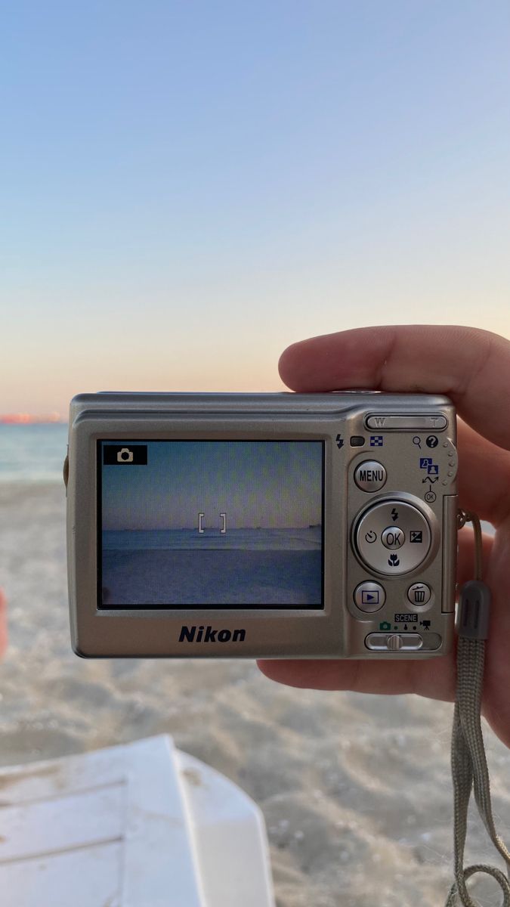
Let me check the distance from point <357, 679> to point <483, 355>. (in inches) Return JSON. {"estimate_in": 3.6}
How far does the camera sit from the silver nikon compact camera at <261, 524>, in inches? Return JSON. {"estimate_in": 9.9}
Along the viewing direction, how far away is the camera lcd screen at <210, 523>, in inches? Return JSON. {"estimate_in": 9.8}
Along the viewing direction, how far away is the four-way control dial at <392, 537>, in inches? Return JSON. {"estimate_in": 10.0}
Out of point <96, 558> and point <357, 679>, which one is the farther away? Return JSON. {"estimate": "point <357, 679>"}
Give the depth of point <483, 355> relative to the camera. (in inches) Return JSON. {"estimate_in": 10.3}
